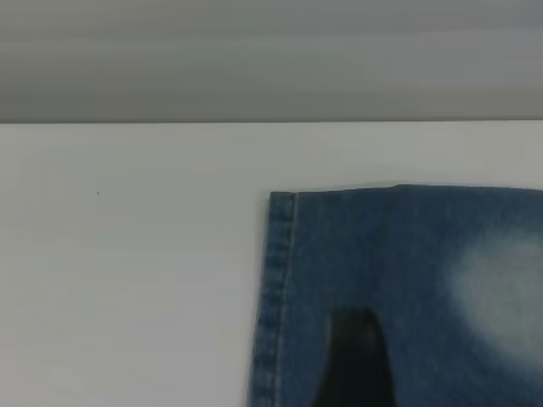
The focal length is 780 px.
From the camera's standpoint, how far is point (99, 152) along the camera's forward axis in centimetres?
54.5

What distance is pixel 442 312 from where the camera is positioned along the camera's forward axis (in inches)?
19.41

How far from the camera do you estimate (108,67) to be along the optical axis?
0.58 metres

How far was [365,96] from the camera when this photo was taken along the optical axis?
627mm

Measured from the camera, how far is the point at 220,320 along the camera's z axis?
1.607ft

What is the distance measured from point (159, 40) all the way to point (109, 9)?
4.5 centimetres

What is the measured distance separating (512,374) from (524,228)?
104 mm

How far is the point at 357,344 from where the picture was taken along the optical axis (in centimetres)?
11.3

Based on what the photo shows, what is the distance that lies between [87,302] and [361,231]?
182 mm

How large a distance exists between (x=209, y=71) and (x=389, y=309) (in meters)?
0.23

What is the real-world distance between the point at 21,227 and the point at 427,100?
331 mm

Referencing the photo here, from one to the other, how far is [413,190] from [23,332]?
26.8cm

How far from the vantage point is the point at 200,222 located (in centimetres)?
52.4

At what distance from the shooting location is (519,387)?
1.543 feet

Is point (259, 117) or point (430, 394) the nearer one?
point (430, 394)

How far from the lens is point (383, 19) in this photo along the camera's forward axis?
1.805 ft

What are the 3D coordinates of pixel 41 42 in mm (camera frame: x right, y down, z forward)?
(-161, -113, 549)

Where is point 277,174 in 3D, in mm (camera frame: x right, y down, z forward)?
(4, -20, 547)

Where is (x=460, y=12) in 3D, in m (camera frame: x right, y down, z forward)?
(0.132, -0.134, 0.548)
